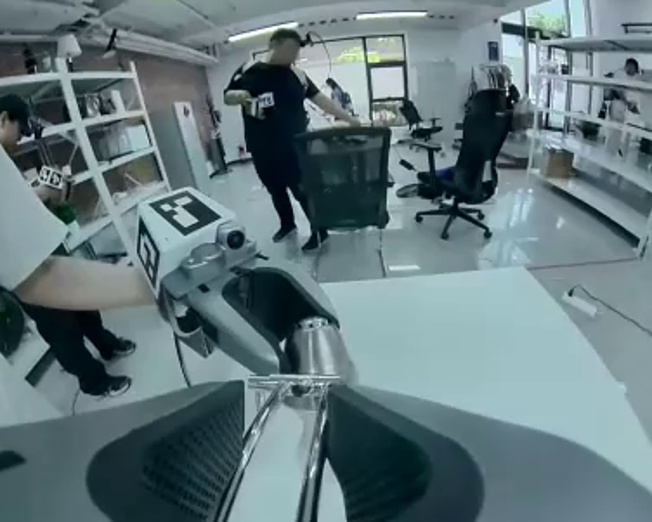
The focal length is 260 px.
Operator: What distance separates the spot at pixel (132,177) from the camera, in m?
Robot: 2.46
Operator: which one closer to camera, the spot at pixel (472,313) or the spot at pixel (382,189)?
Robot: spot at pixel (472,313)
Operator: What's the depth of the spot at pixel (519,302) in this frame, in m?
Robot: 0.44
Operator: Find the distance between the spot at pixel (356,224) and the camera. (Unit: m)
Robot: 1.49
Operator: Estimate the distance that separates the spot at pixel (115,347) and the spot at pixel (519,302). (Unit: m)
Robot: 1.81
